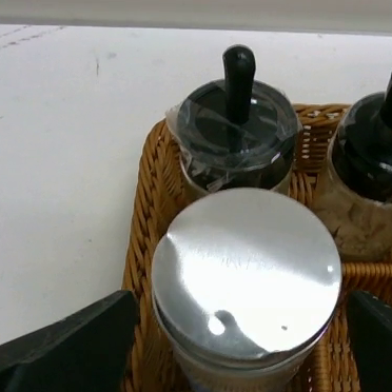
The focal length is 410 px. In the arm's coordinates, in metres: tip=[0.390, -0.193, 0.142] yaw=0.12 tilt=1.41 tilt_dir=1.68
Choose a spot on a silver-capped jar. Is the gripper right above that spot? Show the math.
Silver-capped jar: at (245, 296)
Going straight down, the gripper lands at: (239, 300)
Gap right in the picture: about 0.001 m
Gap up in the picture: about -0.012 m
Picture right, in the arm's axes = (cos(yaw), sin(yaw)) = (cos(0.12), sin(0.12)) = (0.993, 0.120)
Picture up, in the arm's axes = (-sin(yaw), cos(yaw)) = (-0.120, 0.993)
Move = gap right * picture right + gap up * picture up = 0.001 * (0.993, 0.120) + (-0.012) * (-0.120, 0.993) = (0.002, -0.012) m
Goal = tip + move = (0.390, -0.193) + (0.002, -0.012) = (0.392, -0.205) m
Length of the move = sqrt(0.002^2 + (-0.012)^2) = 0.012 m
Lined up (within 0.02 m)? 0.012 < 0.02, so yes
